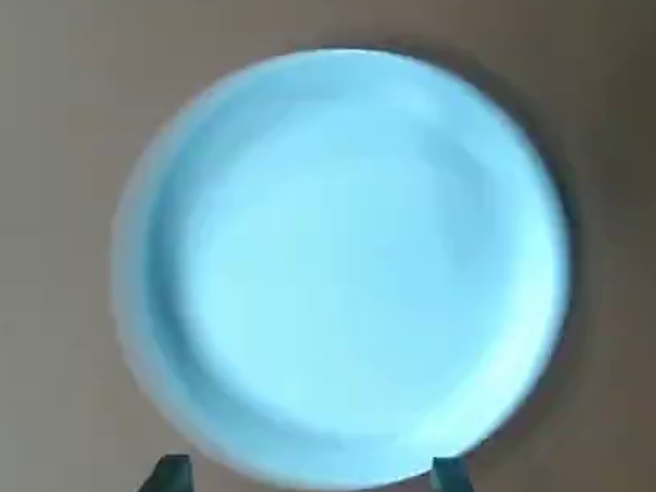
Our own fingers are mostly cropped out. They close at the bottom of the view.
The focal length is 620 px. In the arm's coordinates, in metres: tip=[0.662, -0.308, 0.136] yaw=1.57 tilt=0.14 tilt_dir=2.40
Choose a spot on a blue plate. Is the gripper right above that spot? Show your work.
Blue plate: at (344, 268)
Spot straight below the gripper: (306, 381)
Error right in the image ~ 0.017 m
Error up in the image ~ 0.050 m
Image right, in the arm's axes = (cos(yaw), sin(yaw)) = (cos(1.57), sin(1.57)) = (0.001, 1.000)
Image up, in the arm's axes = (-sin(yaw), cos(yaw)) = (-1.000, 0.001)
Move = error right * image right + error up * image up = 0.017 * (0.001, 1.000) + 0.050 * (-1.000, 0.001) = (-0.050, 0.017) m
New position = tip + move = (0.662, -0.308) + (-0.050, 0.017) = (0.612, -0.291) m
Distance to move = sqrt((-0.050)**2 + 0.017**2) = 0.053 m
Lined up (within 0.02 m)? 0.053 >= 0.02, so no
